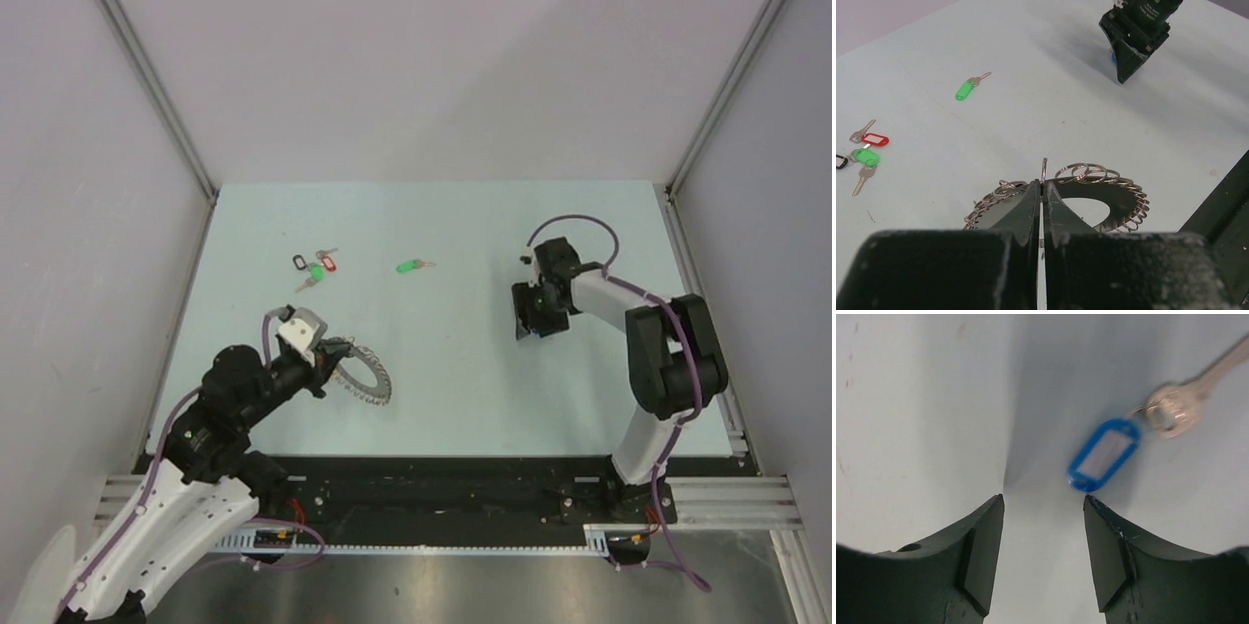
depth from camera for the pale table at pixel (1030, 116) roughly 455 mm
Distance between the bright green plastic tag at pixel (967, 90) and the spot at (1113, 151) please roughly 296 mm
Does the gap between the lens and the bright green plastic tag at pixel (967, 90) exceed 200 mm? Write 1 for yes and 0 for no. 1
Depth estimate for the spot at (1113, 151), please. roughly 419 mm
Of the spot at (1154, 29) and the spot at (922, 74), which has the smaller depth? the spot at (1154, 29)
How far apart, point to point, are the spot at (1148, 55) and the pale table at pixel (1030, 116)? roughly 222 mm
Is the spot at (990, 10) located more distant from the camera compared to the spot at (1148, 55)? Write 1 for yes and 0 for no. 1
